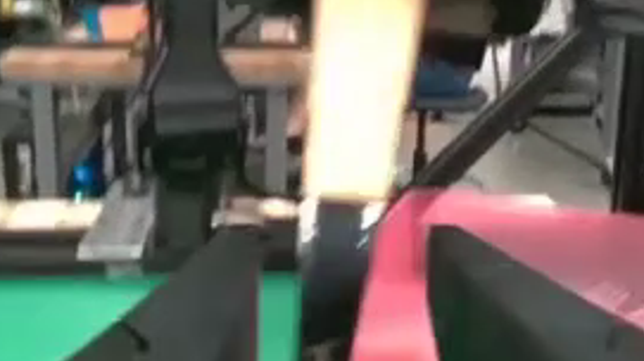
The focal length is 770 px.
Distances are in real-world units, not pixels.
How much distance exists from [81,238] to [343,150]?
560 millimetres

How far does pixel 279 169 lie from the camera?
190.8 cm

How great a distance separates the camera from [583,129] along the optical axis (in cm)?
445.5

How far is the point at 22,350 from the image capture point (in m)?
0.479

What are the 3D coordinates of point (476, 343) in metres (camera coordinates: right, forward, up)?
(0.017, 0.089, -0.018)

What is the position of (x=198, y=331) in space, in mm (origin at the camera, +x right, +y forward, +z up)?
(-12, 74, -14)

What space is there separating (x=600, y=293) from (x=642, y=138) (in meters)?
0.139

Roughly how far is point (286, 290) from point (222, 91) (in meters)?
0.155

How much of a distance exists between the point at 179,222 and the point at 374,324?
0.727 ft

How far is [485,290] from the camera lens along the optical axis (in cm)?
8.6

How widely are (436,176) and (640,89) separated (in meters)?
0.176

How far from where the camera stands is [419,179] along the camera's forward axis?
0.623 meters

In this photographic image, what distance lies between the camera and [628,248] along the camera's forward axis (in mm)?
557

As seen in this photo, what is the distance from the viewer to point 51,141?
6.395ft

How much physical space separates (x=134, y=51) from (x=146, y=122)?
1.403 meters

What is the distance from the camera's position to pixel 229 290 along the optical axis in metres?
0.084

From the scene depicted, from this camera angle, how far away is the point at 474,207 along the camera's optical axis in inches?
23.55

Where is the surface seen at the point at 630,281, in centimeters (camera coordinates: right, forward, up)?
(21.4, 55.7, -7.0)
